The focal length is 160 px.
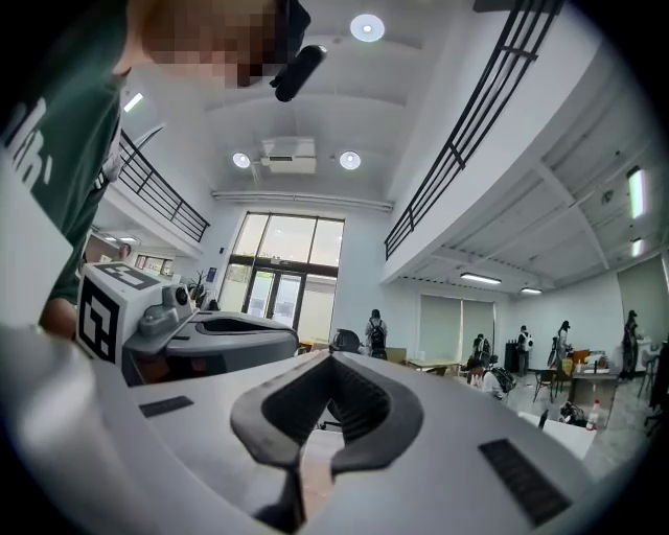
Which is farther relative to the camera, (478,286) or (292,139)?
(478,286)

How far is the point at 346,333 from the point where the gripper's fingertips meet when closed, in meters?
1.257

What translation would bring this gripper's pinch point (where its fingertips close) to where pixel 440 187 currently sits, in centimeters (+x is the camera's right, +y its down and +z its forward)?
(159.9, -133.0, 179.7)

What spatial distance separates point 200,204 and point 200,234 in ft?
3.247

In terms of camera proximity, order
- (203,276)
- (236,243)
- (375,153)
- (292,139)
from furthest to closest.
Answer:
(236,243), (203,276), (375,153), (292,139)

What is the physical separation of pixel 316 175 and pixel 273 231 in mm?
2247

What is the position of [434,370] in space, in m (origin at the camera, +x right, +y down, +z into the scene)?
(2.190, 2.108, 2.753)

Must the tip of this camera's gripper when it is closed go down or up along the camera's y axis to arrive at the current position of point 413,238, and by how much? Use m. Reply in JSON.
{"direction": "up", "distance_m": 0.622}

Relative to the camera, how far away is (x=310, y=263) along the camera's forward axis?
439.0cm

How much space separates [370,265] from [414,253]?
6.196ft

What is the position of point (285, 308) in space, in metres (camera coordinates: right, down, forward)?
(-1.280, 0.957, 4.094)

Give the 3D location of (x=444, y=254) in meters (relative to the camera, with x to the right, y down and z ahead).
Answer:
(1.811, -0.308, 2.242)

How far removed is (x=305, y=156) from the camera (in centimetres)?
353.5

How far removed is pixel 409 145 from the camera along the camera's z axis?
8.510 ft

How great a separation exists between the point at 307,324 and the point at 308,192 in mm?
3833

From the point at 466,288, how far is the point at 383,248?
2958 millimetres

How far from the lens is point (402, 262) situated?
2.731 meters

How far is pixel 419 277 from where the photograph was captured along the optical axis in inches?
151.24

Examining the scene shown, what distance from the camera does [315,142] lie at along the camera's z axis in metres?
3.411

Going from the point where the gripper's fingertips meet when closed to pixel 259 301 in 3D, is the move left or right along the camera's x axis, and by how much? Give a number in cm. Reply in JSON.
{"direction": "left", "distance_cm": 204.3}

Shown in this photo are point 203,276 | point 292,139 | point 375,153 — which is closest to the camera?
point 292,139

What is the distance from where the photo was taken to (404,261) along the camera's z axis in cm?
268.6

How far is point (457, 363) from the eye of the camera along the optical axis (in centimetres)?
280.0

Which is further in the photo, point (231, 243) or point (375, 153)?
point (231, 243)

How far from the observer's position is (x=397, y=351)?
3483mm

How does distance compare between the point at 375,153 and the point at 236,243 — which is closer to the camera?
the point at 375,153

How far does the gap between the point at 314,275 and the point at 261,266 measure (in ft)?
5.163
